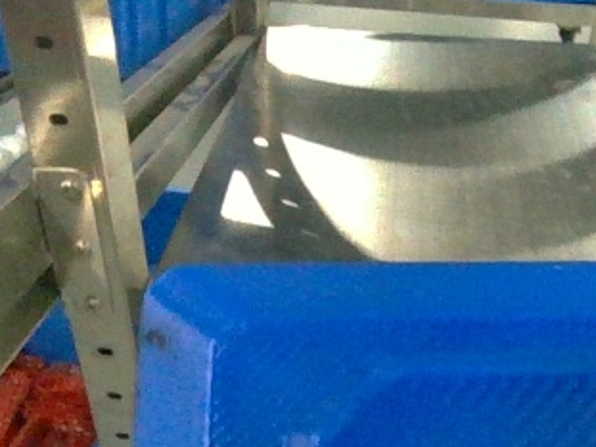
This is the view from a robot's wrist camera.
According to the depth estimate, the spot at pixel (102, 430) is 66.6 cm from the camera.
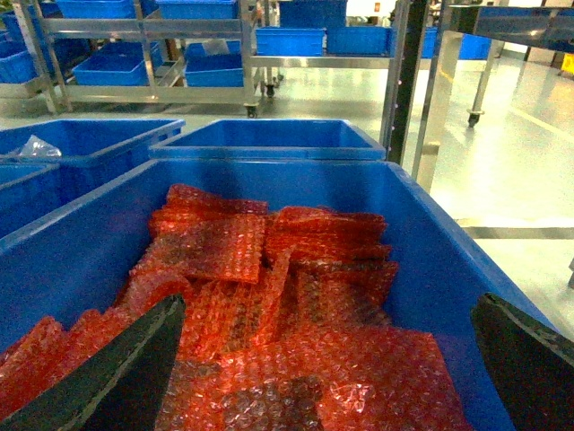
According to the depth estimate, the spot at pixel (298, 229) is 44.4 cm from the camera.
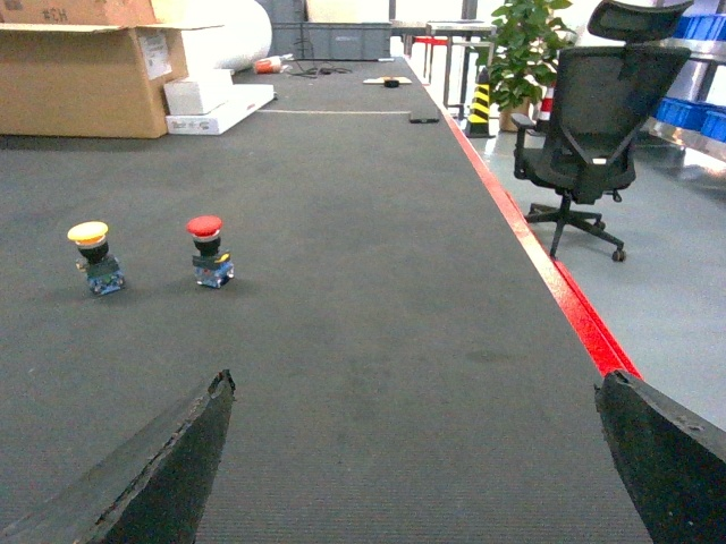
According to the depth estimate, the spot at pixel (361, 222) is 72.7 cm from the camera.
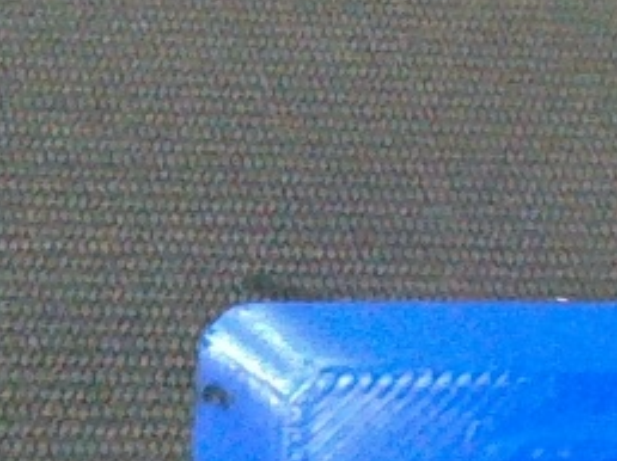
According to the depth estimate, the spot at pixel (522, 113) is 15.4 cm from the camera.
